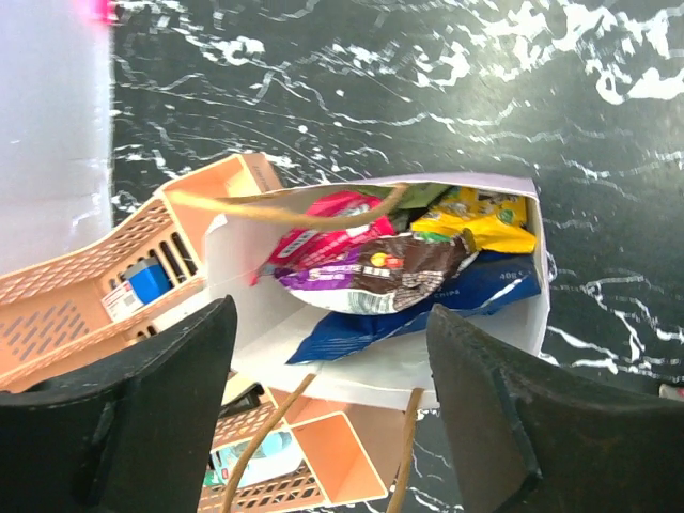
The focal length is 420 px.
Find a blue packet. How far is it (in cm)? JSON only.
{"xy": [497, 280], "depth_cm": 19.8}
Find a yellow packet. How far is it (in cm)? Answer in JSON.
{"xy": [495, 216], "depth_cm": 22.5}
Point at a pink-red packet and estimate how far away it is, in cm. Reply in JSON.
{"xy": [300, 250], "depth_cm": 24.2}
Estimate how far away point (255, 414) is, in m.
0.466
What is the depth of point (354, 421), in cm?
35.3
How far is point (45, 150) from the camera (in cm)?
46.1
